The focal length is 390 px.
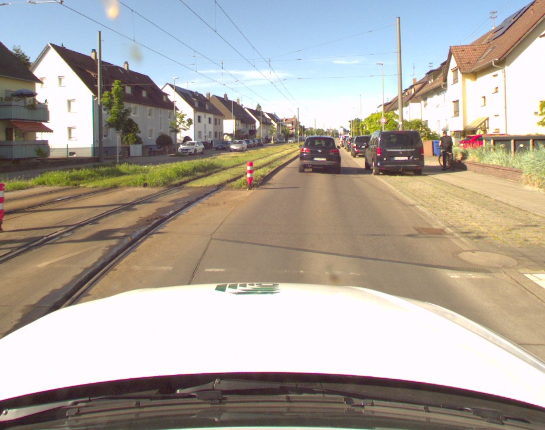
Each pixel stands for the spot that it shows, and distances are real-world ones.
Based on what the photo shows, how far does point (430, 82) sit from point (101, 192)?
45.2 metres

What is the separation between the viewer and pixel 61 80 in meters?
36.9

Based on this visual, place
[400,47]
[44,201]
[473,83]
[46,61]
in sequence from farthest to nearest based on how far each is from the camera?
[46,61]
[473,83]
[400,47]
[44,201]

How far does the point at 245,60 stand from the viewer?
89.1 feet

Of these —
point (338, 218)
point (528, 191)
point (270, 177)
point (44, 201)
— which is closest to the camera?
point (338, 218)

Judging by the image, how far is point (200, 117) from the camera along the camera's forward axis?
69756 mm

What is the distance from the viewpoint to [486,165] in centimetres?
1511

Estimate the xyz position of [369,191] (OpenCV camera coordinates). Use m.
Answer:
(2.83, -0.74, 11.88)

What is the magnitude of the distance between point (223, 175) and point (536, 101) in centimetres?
2232

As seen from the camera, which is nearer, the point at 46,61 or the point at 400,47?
the point at 400,47

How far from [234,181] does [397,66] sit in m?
20.4

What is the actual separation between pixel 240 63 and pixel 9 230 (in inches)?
938

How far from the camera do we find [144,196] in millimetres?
10187

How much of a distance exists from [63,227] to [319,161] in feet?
37.2

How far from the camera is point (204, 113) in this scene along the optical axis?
234 ft

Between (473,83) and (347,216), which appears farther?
(473,83)

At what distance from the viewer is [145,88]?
49703mm

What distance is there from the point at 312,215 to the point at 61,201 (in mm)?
6164

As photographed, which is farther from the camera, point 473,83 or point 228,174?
point 473,83

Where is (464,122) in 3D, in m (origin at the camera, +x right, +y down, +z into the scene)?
(14.96, -7.26, 31.07)

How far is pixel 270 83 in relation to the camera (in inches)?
1087

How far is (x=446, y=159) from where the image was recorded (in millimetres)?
17525

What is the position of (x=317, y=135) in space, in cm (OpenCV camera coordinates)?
(196, -349, 1716)
